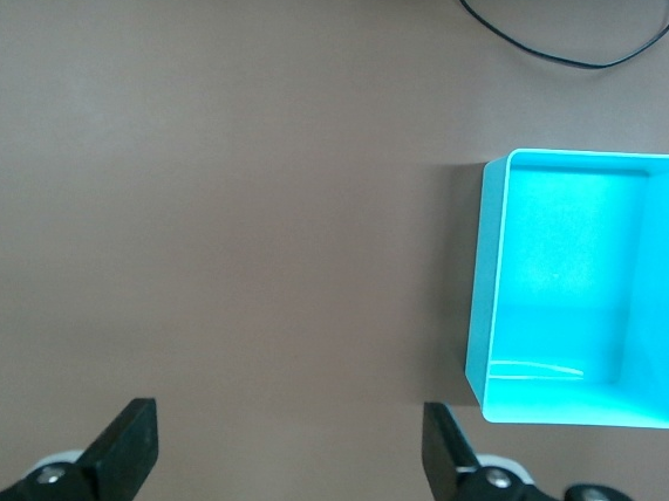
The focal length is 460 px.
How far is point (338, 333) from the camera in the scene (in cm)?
62.5

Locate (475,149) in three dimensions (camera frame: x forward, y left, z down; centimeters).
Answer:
(59.3, -18.3, -13.2)

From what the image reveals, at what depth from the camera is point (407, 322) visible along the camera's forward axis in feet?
2.055

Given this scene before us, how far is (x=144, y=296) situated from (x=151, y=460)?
504 mm

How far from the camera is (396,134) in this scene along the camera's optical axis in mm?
586

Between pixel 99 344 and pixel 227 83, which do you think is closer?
pixel 227 83

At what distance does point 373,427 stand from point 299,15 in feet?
1.846

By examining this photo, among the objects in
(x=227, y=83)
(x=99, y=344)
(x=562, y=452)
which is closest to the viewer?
(x=227, y=83)

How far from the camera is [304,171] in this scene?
23.22 inches

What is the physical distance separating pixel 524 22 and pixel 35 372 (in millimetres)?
803

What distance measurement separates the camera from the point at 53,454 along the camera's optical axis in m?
0.640

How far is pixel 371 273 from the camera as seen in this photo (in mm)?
614

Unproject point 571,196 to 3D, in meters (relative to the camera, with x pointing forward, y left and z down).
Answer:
(0.606, -0.314, -0.072)

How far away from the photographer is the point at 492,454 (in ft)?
2.168

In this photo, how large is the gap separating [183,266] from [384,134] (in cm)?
31.9

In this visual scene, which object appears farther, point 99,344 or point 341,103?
point 99,344

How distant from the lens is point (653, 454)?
0.668 meters
